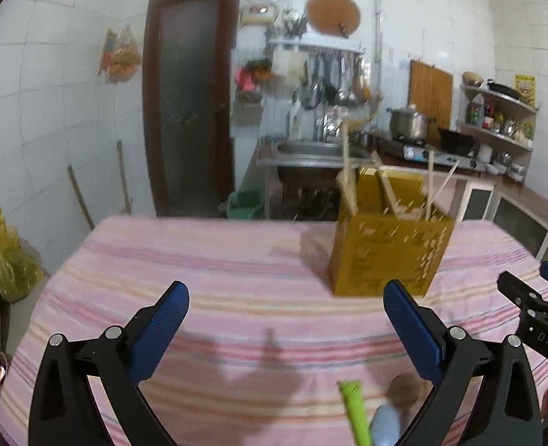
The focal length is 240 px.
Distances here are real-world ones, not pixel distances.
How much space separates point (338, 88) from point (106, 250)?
1393 millimetres

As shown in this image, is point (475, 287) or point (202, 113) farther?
point (202, 113)

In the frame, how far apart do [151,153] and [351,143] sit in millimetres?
1376

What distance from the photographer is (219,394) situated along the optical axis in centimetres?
18.7

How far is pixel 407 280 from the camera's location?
290 millimetres

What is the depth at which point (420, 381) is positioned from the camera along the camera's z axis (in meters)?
0.181

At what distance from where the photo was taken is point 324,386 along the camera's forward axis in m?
0.198

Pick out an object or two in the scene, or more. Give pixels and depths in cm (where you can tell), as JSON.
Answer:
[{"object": "pink striped tablecloth", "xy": [208, 272], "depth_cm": 34.4}, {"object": "green-handled utensil", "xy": [356, 407], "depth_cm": 16.7}, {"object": "yellow utensil box", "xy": [391, 251], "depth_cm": 27.0}, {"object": "pale blue handle", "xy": [386, 428]}]

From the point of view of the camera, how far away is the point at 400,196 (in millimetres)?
312

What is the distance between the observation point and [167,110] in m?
1.358

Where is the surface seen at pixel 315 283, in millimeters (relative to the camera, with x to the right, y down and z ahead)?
(60, 88, 336)

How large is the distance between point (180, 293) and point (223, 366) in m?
0.165

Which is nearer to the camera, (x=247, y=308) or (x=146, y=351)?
(x=146, y=351)

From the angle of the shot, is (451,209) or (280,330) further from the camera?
(451,209)

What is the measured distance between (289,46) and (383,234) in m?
1.349

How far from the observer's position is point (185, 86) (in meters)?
1.290

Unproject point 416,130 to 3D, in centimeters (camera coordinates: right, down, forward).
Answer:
(77.0, -49.8, 104.7)

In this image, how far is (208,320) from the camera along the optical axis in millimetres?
267
